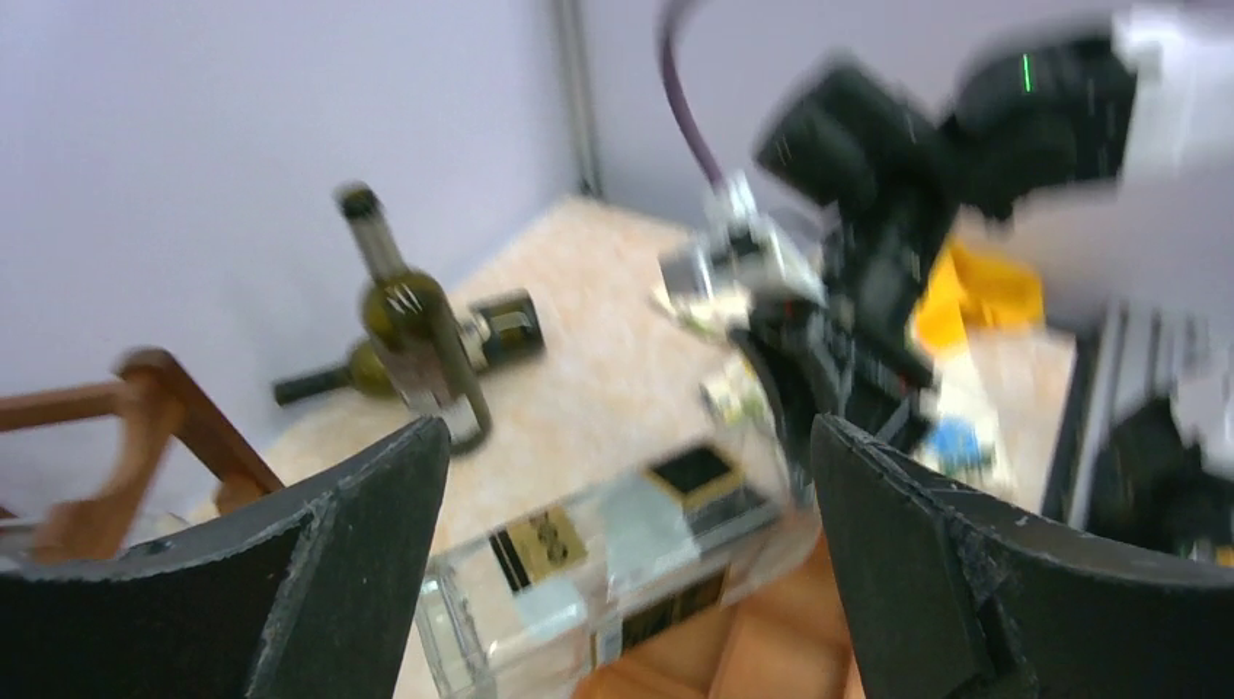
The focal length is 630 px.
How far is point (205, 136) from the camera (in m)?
0.549
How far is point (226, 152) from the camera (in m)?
0.569
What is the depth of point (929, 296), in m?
0.669
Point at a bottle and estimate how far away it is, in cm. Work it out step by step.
Position in the image: (405, 305)
Endpoints: (369, 335), (448, 301)
Span in the image = √((448 - 369)² + (335 - 301)²) = 86 px
Real span ≈ 7.1 cm
Depth = focal length × real span / span in the image = 630 × 7.1 / 86 = 52.0 cm
